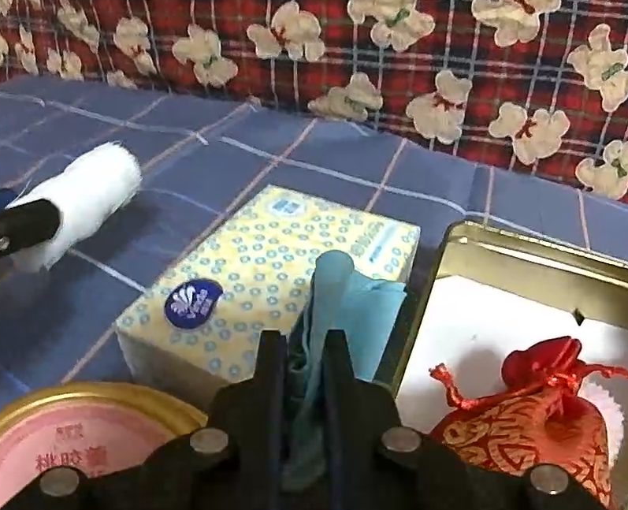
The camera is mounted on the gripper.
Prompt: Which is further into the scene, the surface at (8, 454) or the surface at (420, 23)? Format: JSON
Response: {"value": "surface at (420, 23)"}

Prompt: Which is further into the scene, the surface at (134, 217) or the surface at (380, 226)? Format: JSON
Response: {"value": "surface at (134, 217)"}

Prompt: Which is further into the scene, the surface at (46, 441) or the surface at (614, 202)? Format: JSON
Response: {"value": "surface at (614, 202)"}

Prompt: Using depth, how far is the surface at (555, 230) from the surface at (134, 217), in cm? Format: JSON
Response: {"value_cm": 32.3}

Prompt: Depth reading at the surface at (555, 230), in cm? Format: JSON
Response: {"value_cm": 35.9}

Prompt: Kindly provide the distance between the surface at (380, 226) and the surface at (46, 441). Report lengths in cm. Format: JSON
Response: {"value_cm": 17.9}

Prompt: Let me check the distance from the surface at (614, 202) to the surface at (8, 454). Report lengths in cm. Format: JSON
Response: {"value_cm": 49.6}

